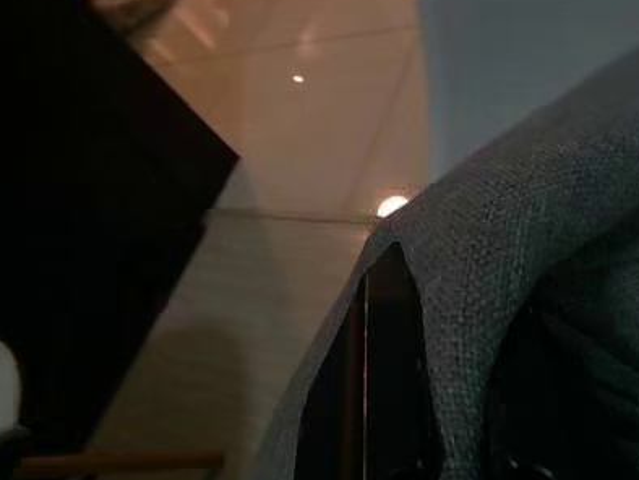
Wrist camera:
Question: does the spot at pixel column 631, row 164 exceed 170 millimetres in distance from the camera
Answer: no

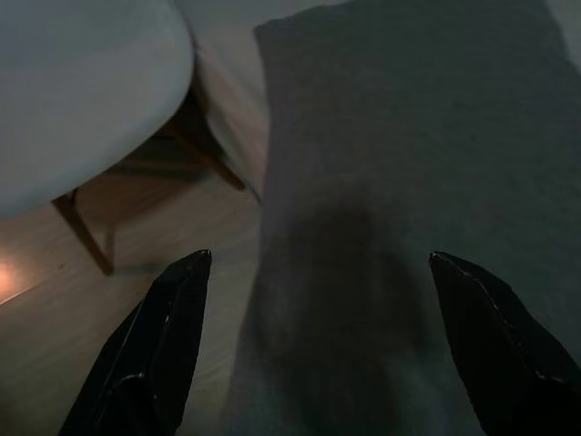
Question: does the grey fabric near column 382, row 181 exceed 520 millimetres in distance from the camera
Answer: no

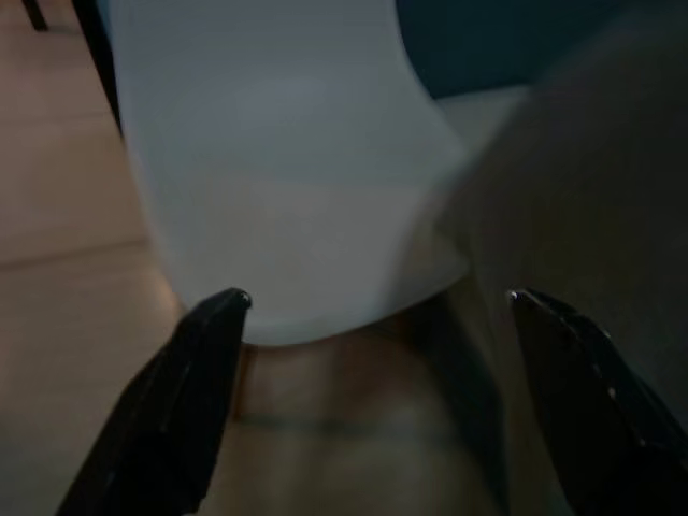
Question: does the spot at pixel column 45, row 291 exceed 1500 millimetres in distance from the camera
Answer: no

